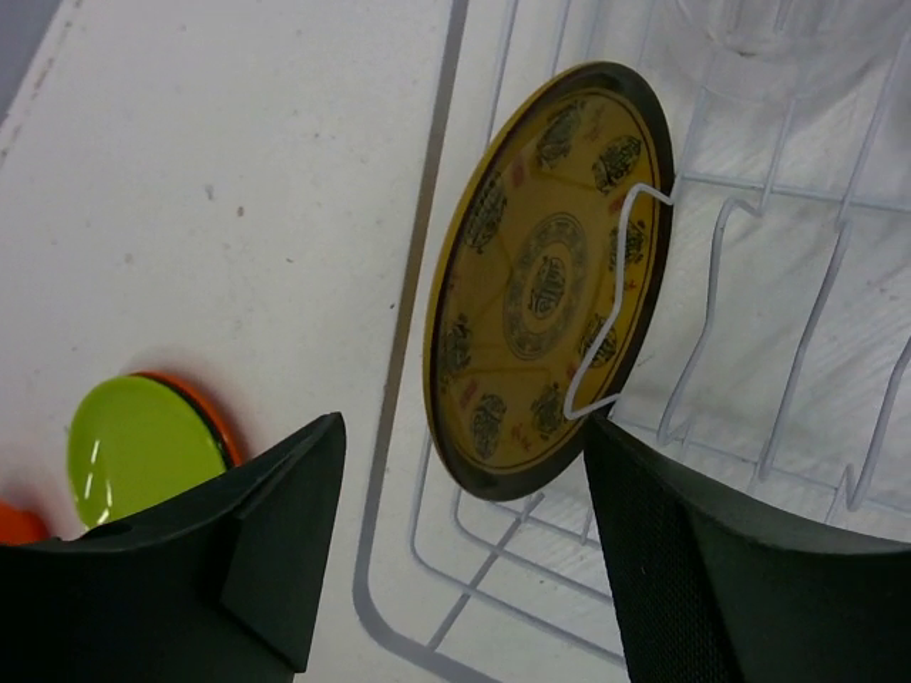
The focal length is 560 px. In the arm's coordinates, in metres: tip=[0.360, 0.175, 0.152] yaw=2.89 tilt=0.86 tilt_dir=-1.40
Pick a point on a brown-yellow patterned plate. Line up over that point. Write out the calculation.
Brown-yellow patterned plate: at (523, 283)
Going straight down, the gripper lands at: (550, 374)
Offset right in the image ≈ -0.002 m
Offset up in the image ≈ 0.035 m
Image right, in the arm's axes = (cos(yaw), sin(yaw)) = (cos(2.89), sin(2.89)) = (-0.969, 0.249)
Image up, in the arm's axes = (-sin(yaw), cos(yaw)) = (-0.249, -0.969)
Move = offset right × image right + offset up × image up = -0.002 × (-0.969, 0.249) + 0.035 × (-0.249, -0.969) = (-0.007, -0.034) m
Goal = tip + move = (0.360, 0.175) + (-0.007, -0.034) = (0.353, 0.141) m
Distance to move = √((-0.007)² + (-0.034)²) = 0.035 m
Lined up already (within 0.02 m)? 0.035 ≥ 0.02, so no
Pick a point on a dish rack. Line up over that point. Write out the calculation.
Dish rack: at (763, 384)
Going straight down, the gripper lands at: (550, 374)
Offset right in the image ≈ 0.078 m
Offset up in the image ≈ -0.009 m
Image right, in the arm's axes = (cos(yaw), sin(yaw)) = (cos(2.89), sin(2.89)) = (-0.969, 0.249)
Image up, in the arm's axes = (-sin(yaw), cos(yaw)) = (-0.249, -0.969)
Move = offset right × image right + offset up × image up = 0.078 × (-0.969, 0.249) + (-0.009) × (-0.249, -0.969) = (-0.073, 0.028) m
Goal = tip + move = (0.360, 0.175) + (-0.073, 0.028) = (0.287, 0.203) m
Distance to move = √((-0.073)² + 0.028²) = 0.078 m
Lined up already (within 0.02 m)? 0.078 ≥ 0.02, so no
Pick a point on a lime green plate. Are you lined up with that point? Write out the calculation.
Lime green plate: at (140, 448)
Going straight down, the gripper lands at: (550, 374)
Offset right in the image ≈ -0.307 m
Offset up in the image ≈ -0.079 m
Image right, in the arm's axes = (cos(yaw), sin(yaw)) = (cos(2.89), sin(2.89)) = (-0.969, 0.249)
Image up, in the arm's axes = (-sin(yaw), cos(yaw)) = (-0.249, -0.969)
Move = offset right × image right + offset up × image up = -0.307 × (-0.969, 0.249) + (-0.079) × (-0.249, -0.969) = (0.317, 0.000) m
Goal = tip + move = (0.360, 0.175) + (0.317, 0.000) = (0.677, 0.175) m
Distance to move = √(0.317² + 0.000²) = 0.317 m
Lined up (within 0.02 m)? 0.317 ≥ 0.02, so no
